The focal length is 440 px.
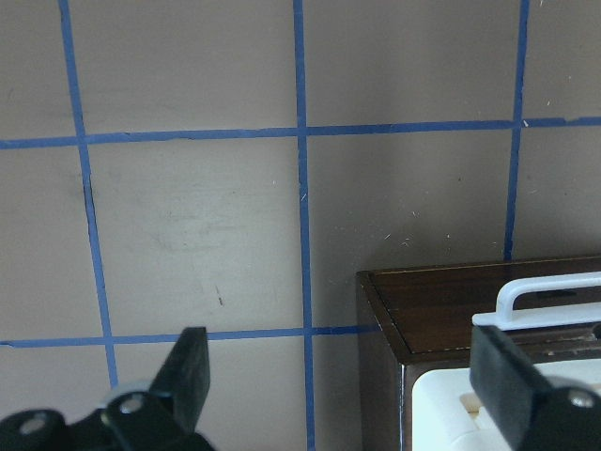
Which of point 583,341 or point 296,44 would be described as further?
point 296,44

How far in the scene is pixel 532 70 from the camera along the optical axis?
478 millimetres

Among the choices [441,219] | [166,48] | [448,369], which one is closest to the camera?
[448,369]

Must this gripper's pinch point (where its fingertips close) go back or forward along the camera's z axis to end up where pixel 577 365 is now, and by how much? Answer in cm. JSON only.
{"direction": "forward", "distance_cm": 15.1}

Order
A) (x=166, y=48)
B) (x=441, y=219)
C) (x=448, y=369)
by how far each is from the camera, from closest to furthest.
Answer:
(x=448, y=369)
(x=166, y=48)
(x=441, y=219)

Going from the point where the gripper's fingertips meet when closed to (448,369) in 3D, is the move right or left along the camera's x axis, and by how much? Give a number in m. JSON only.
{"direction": "right", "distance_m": 0.088}

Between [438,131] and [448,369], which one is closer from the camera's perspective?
[448,369]

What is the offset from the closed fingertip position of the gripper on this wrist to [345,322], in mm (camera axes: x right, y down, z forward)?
(34, 80, 371)

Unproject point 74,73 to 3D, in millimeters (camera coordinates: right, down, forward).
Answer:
(-247, -160, 464)

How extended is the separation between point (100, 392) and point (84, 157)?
0.940ft

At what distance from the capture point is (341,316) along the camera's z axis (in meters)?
0.528

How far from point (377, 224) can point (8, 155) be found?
0.415 meters

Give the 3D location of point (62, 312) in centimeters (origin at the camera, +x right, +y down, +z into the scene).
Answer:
(-28.9, 10.4, 51.7)

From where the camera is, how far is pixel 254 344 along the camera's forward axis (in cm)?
53.2

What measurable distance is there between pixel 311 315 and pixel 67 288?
0.942 feet

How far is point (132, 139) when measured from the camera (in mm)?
480

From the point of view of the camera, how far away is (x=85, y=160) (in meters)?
0.482

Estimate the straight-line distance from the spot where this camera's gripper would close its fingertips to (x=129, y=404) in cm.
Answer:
8.0

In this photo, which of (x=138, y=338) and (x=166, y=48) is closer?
(x=166, y=48)

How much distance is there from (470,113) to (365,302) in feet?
0.781

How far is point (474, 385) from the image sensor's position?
140 mm

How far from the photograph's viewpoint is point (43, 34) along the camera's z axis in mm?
456

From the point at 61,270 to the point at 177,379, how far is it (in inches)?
18.42

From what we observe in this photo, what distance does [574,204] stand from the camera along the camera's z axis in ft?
1.672

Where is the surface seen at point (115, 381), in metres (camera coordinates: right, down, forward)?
(-0.235, 0.193, 0.538)

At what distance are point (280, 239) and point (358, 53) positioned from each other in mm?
221

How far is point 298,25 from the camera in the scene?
462 mm
